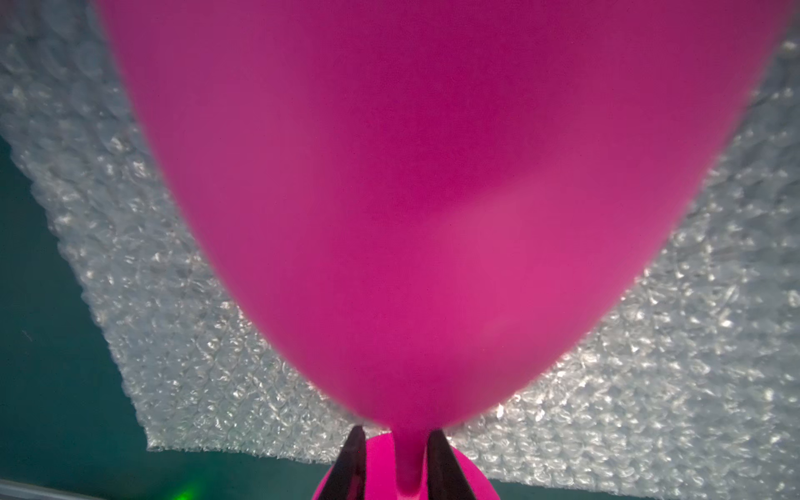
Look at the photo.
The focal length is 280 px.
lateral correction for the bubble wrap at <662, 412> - right
